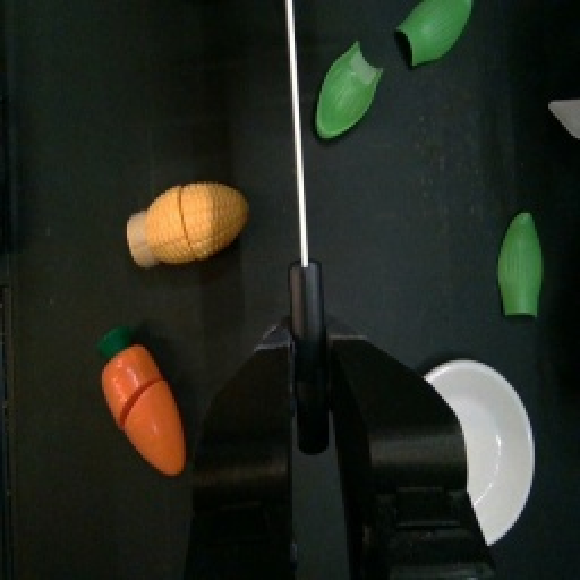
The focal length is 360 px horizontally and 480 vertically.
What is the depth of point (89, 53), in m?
0.256
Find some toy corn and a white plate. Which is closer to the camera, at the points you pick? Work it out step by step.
Toy corn: pixel (189, 223), depth ≈ 21.7 cm
White plate: pixel (481, 445), depth ≈ 24.8 cm
Compare the depths: 21.7 < 24.8
Closer: toy corn
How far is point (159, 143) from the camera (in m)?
0.253
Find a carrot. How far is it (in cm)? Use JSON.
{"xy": [141, 402], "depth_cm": 21.7}
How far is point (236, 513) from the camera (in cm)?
7.0
